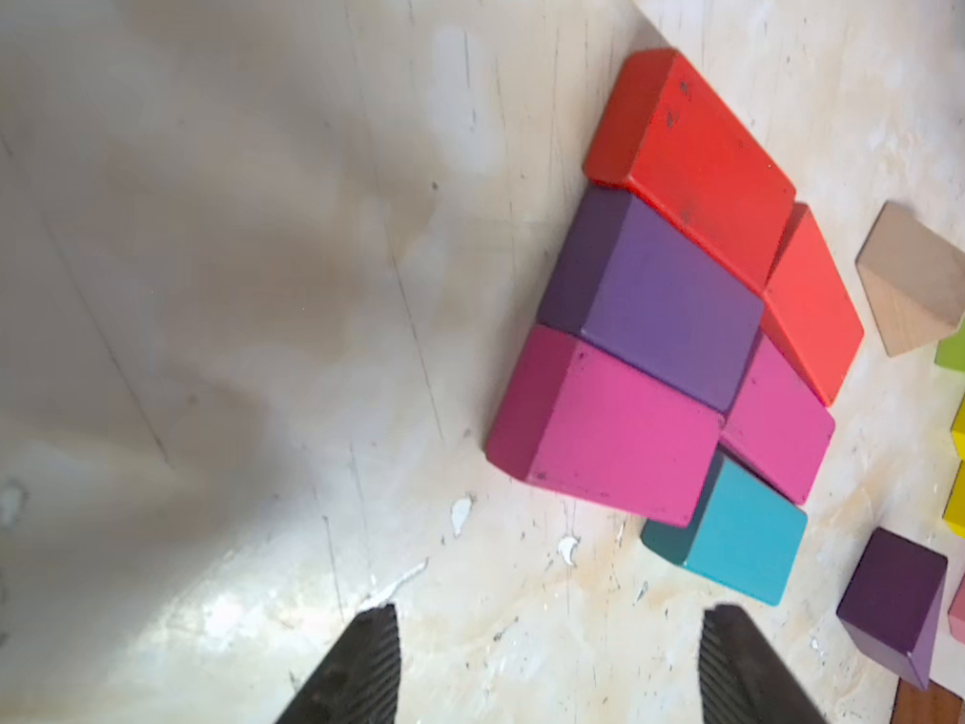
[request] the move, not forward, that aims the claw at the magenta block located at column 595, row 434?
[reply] right: 1.1cm, up: 0.2cm
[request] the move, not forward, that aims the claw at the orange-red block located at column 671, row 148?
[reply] right: 2.7cm, up: 5.1cm
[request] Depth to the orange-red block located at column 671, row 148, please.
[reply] approximately 13.5cm
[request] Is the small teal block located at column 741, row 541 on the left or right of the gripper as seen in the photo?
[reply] right
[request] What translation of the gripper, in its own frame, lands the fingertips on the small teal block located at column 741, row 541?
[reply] right: 5.6cm, down: 5.2cm, forward: 6.7cm
